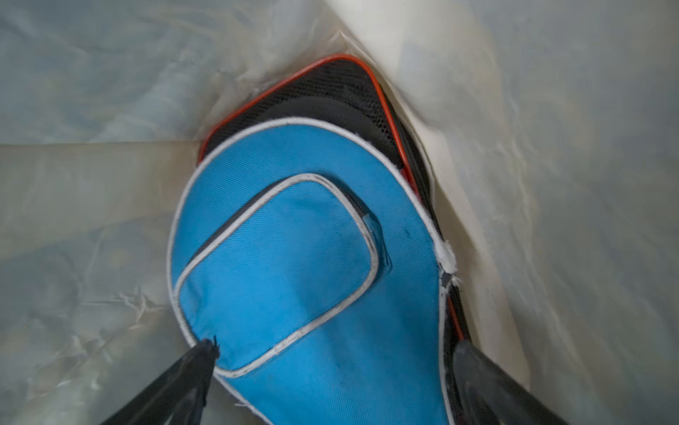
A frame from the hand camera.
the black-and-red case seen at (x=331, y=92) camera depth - 15.2 centimetres
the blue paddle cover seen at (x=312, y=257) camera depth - 14.6 centimetres
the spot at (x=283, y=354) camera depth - 15.3 centimetres
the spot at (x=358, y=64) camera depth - 14.7 centimetres
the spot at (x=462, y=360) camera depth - 8.9 centimetres
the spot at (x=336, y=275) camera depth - 14.4 centimetres
